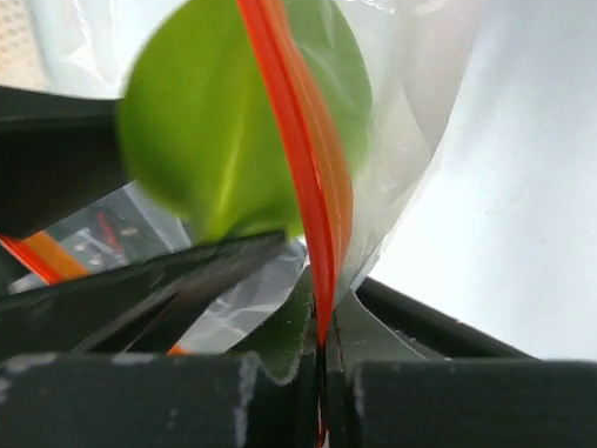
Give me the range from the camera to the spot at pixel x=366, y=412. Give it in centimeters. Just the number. 3.3
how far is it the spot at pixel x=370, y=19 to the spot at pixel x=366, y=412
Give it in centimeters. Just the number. 27.4
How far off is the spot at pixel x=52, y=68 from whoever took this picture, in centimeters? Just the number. 42.2
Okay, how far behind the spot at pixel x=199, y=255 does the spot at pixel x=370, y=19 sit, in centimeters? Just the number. 15.2
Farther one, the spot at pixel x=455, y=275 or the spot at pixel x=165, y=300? spot at pixel x=455, y=275
